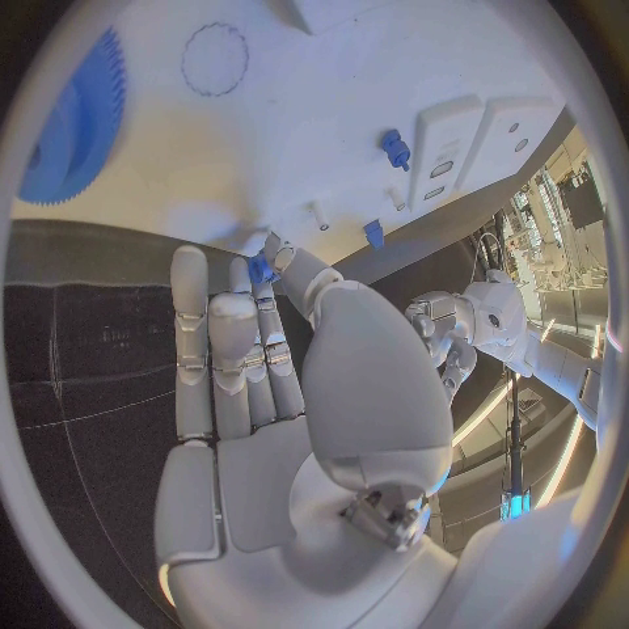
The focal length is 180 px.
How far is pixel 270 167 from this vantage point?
0.086 m

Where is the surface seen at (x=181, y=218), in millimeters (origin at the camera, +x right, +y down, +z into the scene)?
(-80, -48, 88)

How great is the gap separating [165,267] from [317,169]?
13.9cm

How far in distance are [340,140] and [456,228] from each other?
423 mm

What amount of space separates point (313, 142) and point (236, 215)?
65 mm

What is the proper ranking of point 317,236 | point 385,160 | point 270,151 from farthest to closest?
point 317,236 > point 385,160 > point 270,151

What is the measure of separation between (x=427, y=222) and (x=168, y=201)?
13.06 inches

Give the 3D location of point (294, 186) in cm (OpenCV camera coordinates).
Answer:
(-0.9, -6.9, 10.7)

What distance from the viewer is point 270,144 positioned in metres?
0.073

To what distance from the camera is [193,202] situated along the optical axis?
83mm

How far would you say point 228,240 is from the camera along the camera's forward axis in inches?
5.17

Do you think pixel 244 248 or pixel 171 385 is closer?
pixel 244 248

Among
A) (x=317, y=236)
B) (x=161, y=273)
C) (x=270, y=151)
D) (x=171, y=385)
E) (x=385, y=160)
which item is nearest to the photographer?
(x=270, y=151)

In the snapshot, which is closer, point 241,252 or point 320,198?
point 320,198

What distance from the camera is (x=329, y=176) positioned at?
4.22 inches

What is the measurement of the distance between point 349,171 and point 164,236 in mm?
134

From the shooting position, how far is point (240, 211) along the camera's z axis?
0.108 m

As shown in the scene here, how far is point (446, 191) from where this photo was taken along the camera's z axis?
0.477ft

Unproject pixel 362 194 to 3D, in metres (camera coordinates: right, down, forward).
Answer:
(0.048, -0.084, 0.138)

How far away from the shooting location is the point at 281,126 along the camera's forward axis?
65mm

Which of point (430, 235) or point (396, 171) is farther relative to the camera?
point (430, 235)

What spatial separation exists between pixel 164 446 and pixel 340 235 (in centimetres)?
67.9

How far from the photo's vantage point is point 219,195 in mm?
88
